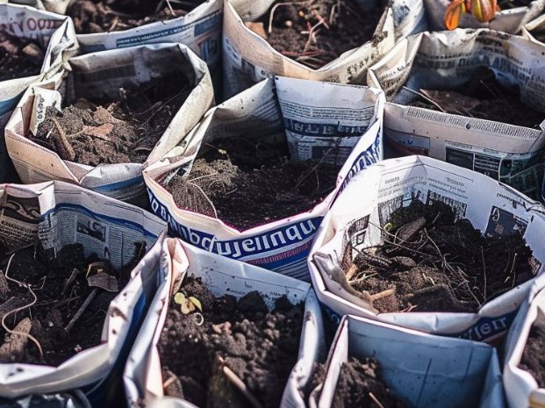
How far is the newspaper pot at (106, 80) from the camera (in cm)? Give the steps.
Endpoints: (7, 122), (199, 121)
Physical size ≈ 9.6 cm
Size in the image = √((199 − 7)² + (122 − 121)²) = 192 px
Focal length ≈ 1430 px
Distance = focal length × physical size / size in the image = 1430 × 9.6 / 192 = 71.5 cm
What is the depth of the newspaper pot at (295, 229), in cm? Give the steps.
Endpoints: (154, 162), (375, 162)
Physical size ≈ 10.8 cm
Size in the image = 375 − 154 = 221 px
Distance = focal length × physical size / size in the image = 1430 × 10.8 / 221 = 69.9 cm
